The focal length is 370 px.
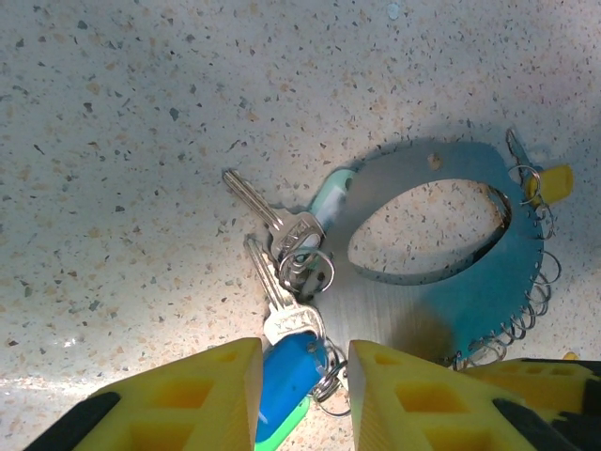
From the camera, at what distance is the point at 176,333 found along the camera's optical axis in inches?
5.54

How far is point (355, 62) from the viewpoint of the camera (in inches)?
6.55

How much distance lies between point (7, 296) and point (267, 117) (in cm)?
11.0

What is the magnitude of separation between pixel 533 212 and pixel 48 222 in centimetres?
25.1

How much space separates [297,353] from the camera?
149 millimetres

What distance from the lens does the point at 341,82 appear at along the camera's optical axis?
6.46 inches

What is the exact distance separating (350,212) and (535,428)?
12.0 centimetres

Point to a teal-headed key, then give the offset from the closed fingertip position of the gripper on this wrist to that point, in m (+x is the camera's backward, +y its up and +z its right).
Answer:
(329, 202), offset (-0.072, 0.044, 0.012)

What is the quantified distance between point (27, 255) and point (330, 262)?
0.114 m

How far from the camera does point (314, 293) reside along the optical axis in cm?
16.3

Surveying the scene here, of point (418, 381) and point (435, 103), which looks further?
point (435, 103)

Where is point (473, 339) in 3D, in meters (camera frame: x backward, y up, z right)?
(-0.216, -0.068, 0.103)

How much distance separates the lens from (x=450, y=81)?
193 mm

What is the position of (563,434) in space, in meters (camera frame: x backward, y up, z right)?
(-0.119, -0.069, 0.087)

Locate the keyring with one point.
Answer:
(413, 301)

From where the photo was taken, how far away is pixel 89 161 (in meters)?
0.124

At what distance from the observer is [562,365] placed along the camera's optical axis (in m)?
0.168

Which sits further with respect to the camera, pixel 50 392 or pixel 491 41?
pixel 491 41

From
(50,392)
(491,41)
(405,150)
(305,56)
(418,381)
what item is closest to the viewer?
(418,381)
